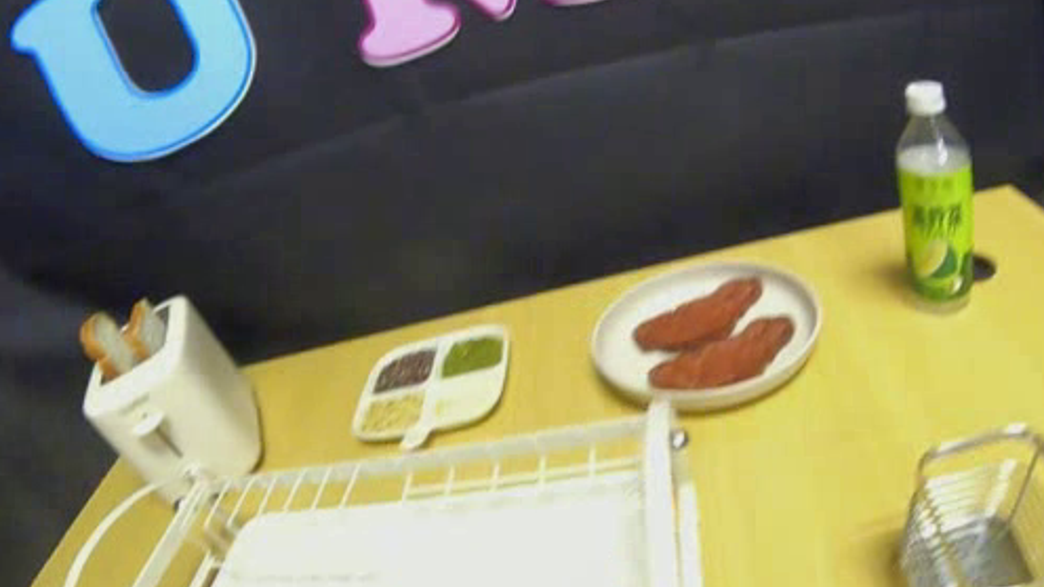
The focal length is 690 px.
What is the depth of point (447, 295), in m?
0.85
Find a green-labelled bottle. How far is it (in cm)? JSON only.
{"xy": [935, 198], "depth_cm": 43.5}
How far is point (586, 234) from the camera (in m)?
0.80
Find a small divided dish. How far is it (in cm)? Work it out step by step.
Location: (432, 383)
Endpoints: (355, 413), (508, 367)
Span in the image = sqrt((508 - 355)^2 + (413 - 367)^2) = 160 px
Real span ≈ 16.2 cm
Distance = focal length * real span / span in the image = 690 * 16.2 / 160 = 69.9 cm
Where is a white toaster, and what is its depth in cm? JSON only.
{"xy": [171, 398], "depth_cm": 59.3}
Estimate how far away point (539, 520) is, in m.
0.47
